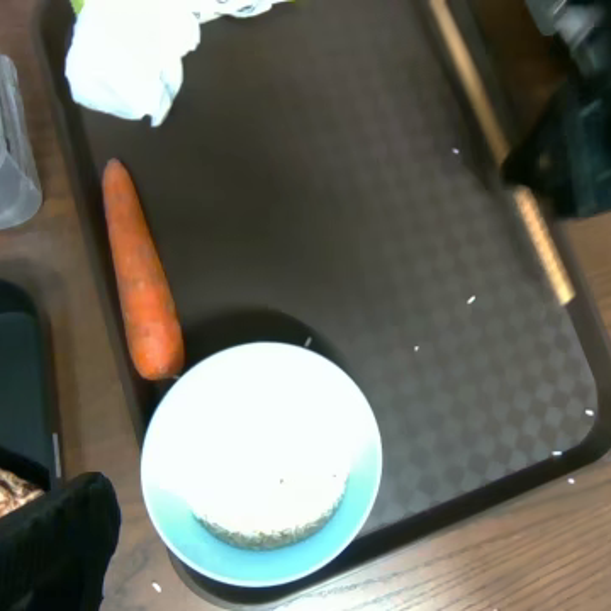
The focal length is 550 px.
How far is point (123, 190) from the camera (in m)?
0.324
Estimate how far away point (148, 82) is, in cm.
33.8
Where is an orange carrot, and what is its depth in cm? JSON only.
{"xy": [151, 325], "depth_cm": 30.1}
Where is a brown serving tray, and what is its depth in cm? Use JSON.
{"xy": [348, 248], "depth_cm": 36.4}
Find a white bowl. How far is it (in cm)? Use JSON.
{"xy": [258, 374], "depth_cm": 29.9}
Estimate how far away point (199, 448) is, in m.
0.300
